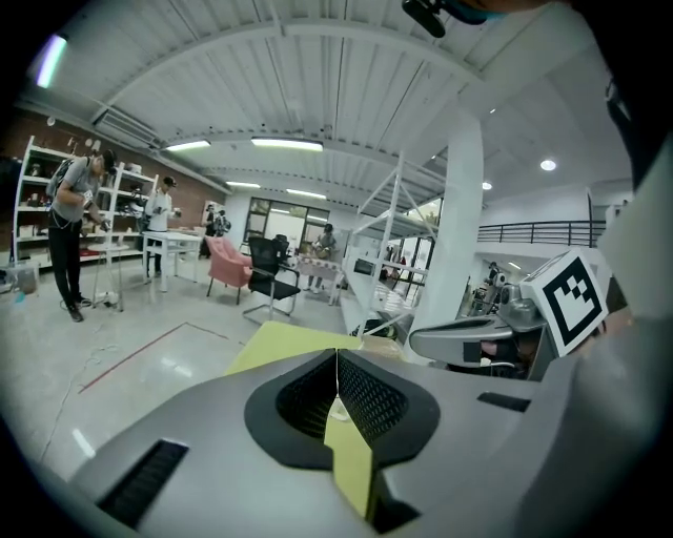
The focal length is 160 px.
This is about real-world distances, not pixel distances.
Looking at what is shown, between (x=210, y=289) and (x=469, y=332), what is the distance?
3.023m

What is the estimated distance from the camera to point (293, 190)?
175.29 inches

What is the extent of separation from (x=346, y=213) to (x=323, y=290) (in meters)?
2.823

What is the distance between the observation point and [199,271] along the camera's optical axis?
9.156ft

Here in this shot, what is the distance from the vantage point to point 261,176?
165.14 inches

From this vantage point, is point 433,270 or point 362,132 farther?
point 362,132

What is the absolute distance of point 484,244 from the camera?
4.914 meters

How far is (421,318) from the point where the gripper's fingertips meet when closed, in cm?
133.9

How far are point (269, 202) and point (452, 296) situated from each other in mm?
5532

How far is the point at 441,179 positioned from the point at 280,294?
1982 mm

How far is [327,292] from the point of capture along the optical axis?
366.1cm

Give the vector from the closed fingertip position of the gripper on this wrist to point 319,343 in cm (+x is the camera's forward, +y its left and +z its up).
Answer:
(49.5, 7.6, -23.7)

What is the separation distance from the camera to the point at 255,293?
2.560m

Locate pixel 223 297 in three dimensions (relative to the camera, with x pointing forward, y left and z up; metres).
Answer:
(2.086, 1.689, -0.407)

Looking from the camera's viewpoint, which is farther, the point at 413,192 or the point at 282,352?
the point at 413,192

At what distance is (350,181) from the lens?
3.823 metres

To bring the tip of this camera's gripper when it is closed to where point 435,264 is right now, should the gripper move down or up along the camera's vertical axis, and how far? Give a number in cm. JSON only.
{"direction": "up", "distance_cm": 10.7}

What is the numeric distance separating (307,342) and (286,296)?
4.012 ft

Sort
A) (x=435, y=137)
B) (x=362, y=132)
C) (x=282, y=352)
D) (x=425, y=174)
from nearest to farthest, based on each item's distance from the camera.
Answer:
(x=282, y=352) < (x=425, y=174) < (x=435, y=137) < (x=362, y=132)

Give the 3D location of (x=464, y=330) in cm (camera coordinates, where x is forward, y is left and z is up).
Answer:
(12.4, -12.3, -5.8)

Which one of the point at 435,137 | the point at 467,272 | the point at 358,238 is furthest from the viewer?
the point at 358,238

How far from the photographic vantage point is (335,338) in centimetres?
65.6

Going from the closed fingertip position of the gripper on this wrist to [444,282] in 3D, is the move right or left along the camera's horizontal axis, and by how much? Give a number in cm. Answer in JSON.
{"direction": "right", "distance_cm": 79.5}

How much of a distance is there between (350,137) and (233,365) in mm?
3047

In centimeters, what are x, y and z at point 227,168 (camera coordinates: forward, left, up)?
(392.3, 340.2, 321.5)

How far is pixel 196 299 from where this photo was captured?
176.2cm

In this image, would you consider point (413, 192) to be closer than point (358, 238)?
Yes
